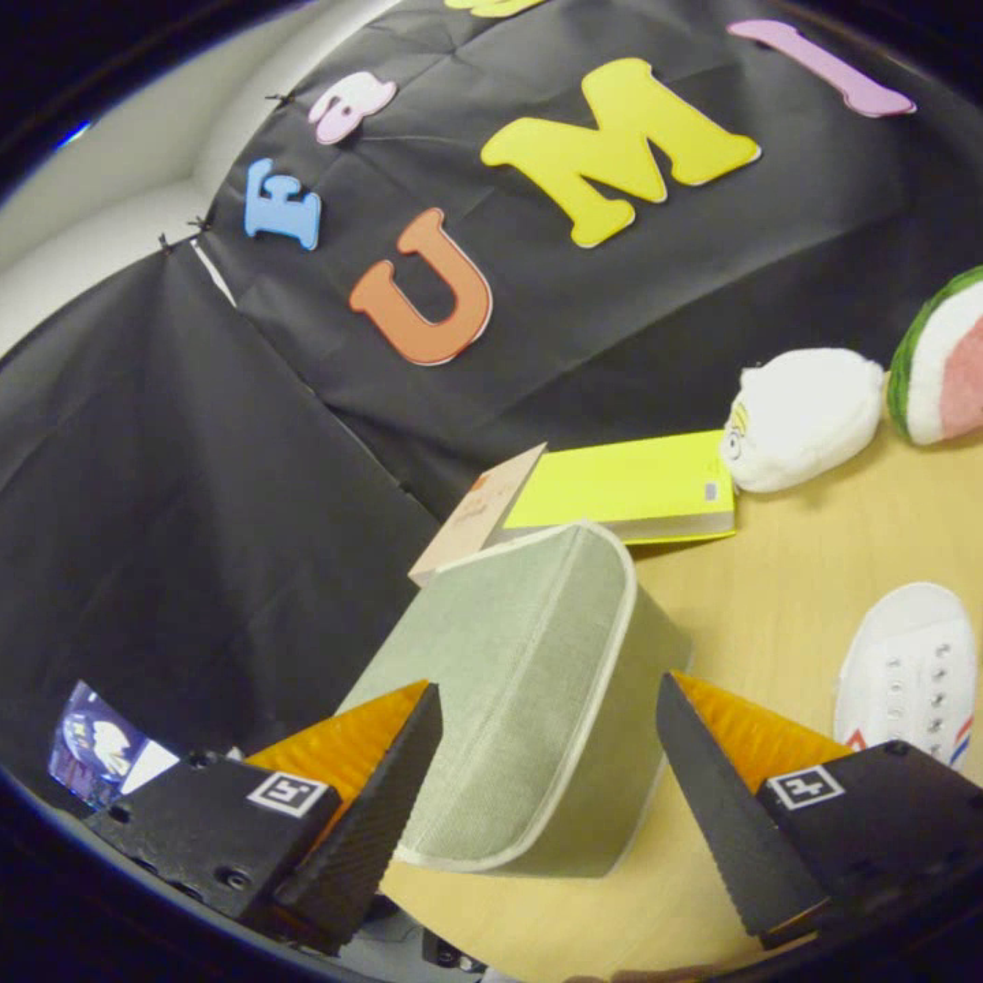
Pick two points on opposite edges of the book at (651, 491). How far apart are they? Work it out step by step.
Real span ~ 26.1 cm
Edge pixels: (509, 510), (730, 481)
Span in pixels = sqrt((730 - 509)**2 + (510 - 481)**2) = 223 px
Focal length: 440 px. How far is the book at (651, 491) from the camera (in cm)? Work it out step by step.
Distance = focal length * real span / span in pixels = 440 * 26.1 / 223 = 51.5 cm
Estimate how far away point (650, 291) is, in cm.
55.4
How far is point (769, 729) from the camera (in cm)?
9.6
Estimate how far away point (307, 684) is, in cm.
80.8
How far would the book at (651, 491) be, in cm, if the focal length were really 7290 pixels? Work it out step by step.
Distance = focal length * real span / span in pixels = 7290 * 26.1 / 223 = 853.2 cm
